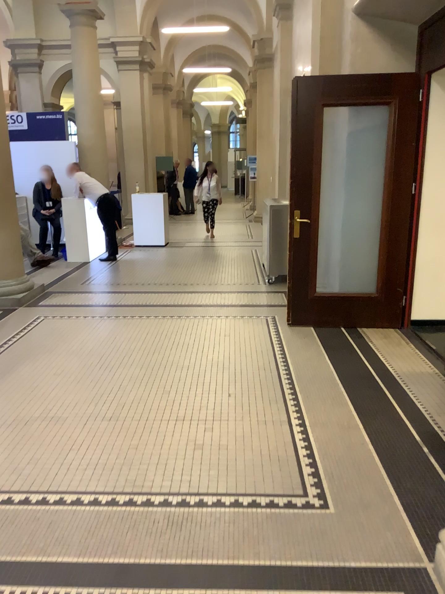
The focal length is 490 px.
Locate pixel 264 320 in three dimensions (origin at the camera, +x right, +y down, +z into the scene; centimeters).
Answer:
(41, 29, 475)

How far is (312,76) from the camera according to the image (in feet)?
14.1

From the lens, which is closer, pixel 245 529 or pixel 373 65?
pixel 245 529

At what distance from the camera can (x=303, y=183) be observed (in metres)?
4.27

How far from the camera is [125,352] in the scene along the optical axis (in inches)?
155

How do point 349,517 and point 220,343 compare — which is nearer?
point 349,517

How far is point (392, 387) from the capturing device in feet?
10.7

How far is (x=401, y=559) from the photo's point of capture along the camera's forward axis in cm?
187

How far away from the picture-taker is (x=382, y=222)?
176 inches

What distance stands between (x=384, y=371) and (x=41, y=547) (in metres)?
2.50

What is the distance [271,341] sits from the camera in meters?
4.21

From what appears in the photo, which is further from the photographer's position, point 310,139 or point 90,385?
point 310,139

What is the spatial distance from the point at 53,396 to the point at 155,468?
43.3 inches

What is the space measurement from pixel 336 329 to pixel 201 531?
274 centimetres

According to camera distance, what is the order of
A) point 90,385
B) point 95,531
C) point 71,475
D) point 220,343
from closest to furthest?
1. point 95,531
2. point 71,475
3. point 90,385
4. point 220,343

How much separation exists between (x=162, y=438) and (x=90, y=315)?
2460 mm

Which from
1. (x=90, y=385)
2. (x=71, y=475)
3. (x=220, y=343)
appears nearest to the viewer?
(x=71, y=475)

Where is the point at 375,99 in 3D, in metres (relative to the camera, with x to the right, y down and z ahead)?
(1.31, -1.62, 4.18)

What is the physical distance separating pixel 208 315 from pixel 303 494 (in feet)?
9.24

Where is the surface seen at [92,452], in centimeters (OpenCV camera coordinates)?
(-68, 85, 258)

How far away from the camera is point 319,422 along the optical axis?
2.86 m

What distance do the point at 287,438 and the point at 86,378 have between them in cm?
154

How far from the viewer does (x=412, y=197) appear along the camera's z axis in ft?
13.8
